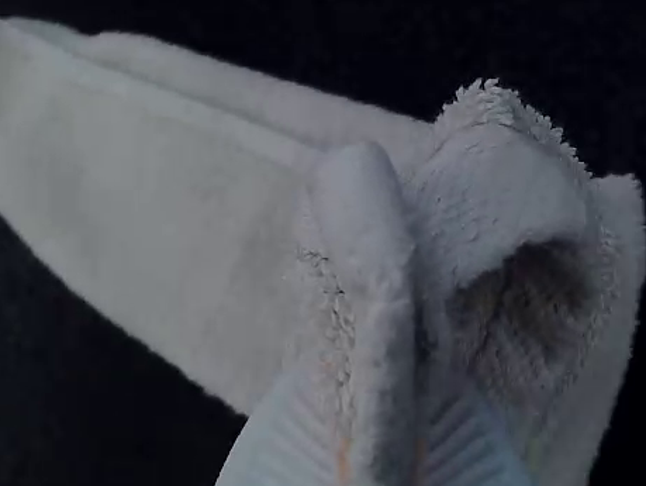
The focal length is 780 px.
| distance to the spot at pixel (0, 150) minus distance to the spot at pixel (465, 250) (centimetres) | 18.1 |
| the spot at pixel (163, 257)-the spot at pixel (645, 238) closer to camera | spot at pixel (645, 238) |
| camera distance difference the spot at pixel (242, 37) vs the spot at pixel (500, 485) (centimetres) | 16.4 |
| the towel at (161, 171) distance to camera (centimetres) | 25.8 |
